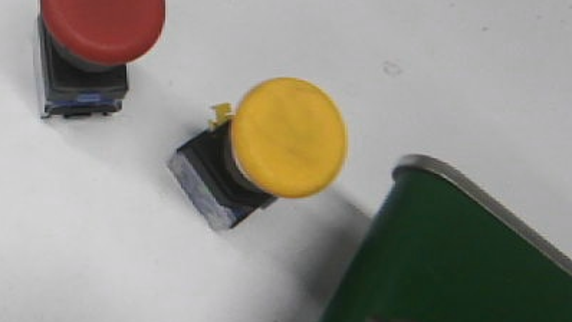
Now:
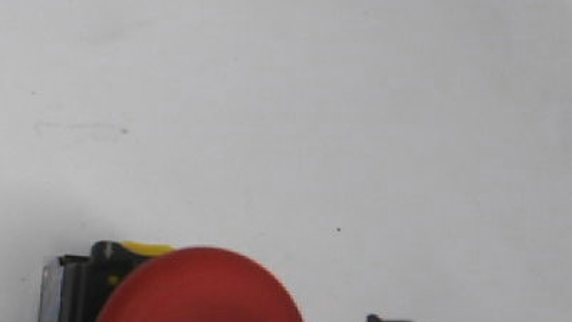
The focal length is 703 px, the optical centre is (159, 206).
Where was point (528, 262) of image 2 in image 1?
[381, 2]
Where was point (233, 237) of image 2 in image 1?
hidden
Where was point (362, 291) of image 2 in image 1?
[256, 35]
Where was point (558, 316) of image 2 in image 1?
[412, 38]
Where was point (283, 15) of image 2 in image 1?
out of view
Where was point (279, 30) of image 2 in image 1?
out of view
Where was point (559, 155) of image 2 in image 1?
out of view
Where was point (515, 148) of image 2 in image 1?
out of view
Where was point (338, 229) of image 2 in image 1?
out of view
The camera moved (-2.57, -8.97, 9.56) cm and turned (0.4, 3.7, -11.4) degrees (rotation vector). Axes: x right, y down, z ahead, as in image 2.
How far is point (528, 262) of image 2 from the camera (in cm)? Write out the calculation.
Match in image 1: (381, 2)
Lens distortion: small
With the camera's turn undone = (381, 2) rotated by (-0.4, -3.7, 11.4) degrees = (366, 54)
Parallax in y = 54 - 262 = -208 px
Pixels from centre = 54 - 206 = -152 px
Depth = (focal length * move down - pixels from centre * move ahead) / parallax = (703 * (-8.97) - (-152) * 9.56) / (-208) = (-6305.91 - (-1453.12)) / (-208) = -4852.79 / (-208) = 23.3 cm
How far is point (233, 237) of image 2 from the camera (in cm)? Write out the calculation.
Match in image 1: hidden, so can't triangulate
Depth by eye ≈ 20.1 cm
